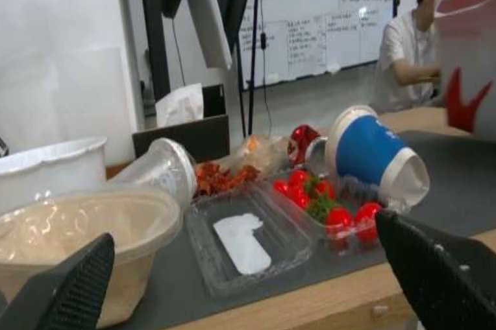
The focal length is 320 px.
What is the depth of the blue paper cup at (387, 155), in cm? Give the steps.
Physical span ≈ 12.6 cm
Edges: (329, 131), (427, 173)
Apparent span = √((427 - 329)² + (173 - 131)²) = 107 px
Distance from the camera = focal length · physical span / apparent span = 320 · 12.6 / 107 = 37.7 cm
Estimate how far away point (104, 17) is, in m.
0.738
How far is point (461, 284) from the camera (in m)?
0.076
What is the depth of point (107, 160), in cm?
76.8
